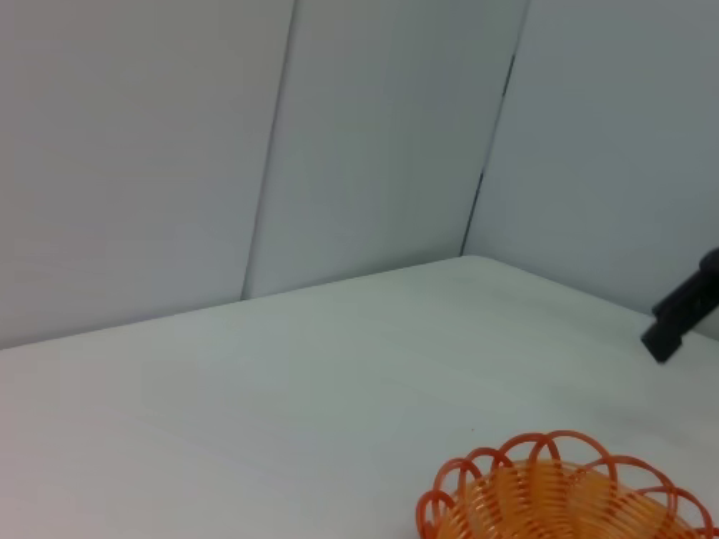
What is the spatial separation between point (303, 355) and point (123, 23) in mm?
232

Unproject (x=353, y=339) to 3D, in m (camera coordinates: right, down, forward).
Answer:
(-0.004, 0.051, 0.627)

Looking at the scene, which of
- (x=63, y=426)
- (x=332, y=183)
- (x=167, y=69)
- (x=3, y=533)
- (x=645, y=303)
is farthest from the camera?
(x=645, y=303)

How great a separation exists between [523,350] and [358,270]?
0.175 m

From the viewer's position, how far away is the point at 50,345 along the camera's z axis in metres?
0.510

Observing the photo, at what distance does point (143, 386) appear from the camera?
0.486 m

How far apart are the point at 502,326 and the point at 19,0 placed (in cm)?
44.7

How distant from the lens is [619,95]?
2.789 ft

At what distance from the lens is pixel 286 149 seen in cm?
63.8

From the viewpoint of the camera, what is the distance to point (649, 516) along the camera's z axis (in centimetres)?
40.2

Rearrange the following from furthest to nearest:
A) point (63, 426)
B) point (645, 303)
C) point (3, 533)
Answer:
point (645, 303), point (63, 426), point (3, 533)

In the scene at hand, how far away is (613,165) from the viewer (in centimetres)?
86.2

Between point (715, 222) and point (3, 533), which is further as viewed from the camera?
point (715, 222)

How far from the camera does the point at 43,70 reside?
45.5cm

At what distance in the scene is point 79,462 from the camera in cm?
40.2

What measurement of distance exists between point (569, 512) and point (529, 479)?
0.023m

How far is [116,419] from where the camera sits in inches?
17.53

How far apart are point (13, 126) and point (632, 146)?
0.595m

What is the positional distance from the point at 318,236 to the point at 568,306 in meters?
0.273

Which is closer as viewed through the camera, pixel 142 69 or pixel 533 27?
pixel 142 69

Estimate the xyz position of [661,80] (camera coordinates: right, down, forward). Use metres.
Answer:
(0.284, -0.178, 0.828)

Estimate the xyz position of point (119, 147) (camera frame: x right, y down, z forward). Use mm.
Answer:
(-139, -70, 512)
